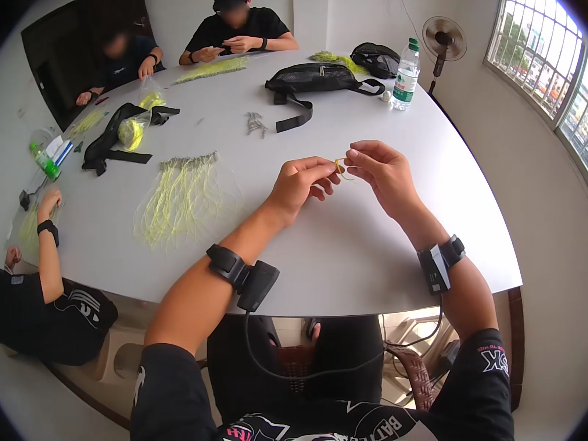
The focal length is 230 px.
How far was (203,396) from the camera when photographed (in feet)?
0.661

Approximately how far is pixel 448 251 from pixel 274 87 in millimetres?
607

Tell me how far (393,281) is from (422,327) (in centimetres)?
92.7

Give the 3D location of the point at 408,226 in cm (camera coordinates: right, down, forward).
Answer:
(17.8, 0.8, 32.1)

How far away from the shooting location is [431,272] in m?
0.257

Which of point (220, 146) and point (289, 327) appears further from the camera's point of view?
point (289, 327)

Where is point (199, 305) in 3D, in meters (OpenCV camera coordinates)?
(-0.119, 0.107, 0.252)

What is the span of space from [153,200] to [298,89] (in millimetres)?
488

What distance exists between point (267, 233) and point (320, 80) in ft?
1.711

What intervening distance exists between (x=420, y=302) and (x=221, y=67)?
3.584ft

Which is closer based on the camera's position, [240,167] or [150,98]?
[240,167]

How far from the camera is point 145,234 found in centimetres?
37.3

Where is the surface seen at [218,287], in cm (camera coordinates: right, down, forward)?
(-9.8, 8.7, 27.1)

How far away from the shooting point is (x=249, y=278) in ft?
0.933

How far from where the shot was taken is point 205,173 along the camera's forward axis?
1.468ft

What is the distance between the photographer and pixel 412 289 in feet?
1.047

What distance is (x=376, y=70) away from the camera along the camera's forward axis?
680mm

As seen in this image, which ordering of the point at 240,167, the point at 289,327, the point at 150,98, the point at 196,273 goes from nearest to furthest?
the point at 196,273, the point at 240,167, the point at 150,98, the point at 289,327

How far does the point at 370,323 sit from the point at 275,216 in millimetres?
375

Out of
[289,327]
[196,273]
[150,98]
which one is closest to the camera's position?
[196,273]

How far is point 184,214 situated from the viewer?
1.296 ft

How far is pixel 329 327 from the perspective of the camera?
20.72 inches
